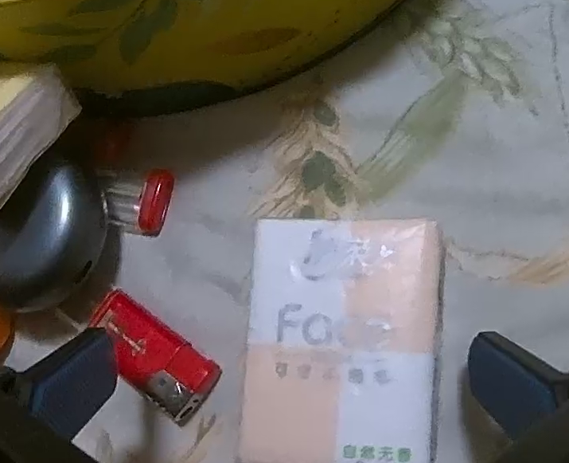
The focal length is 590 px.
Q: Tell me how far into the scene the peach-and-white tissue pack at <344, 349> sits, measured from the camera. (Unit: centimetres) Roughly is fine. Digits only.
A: 15
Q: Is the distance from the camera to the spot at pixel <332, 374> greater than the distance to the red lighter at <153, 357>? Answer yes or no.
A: no
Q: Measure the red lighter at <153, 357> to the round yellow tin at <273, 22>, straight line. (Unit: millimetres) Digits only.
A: 112
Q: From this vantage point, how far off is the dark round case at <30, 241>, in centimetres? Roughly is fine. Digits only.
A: 18
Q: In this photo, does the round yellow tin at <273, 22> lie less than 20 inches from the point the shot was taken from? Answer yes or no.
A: yes
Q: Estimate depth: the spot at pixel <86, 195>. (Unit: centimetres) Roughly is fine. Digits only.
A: 19
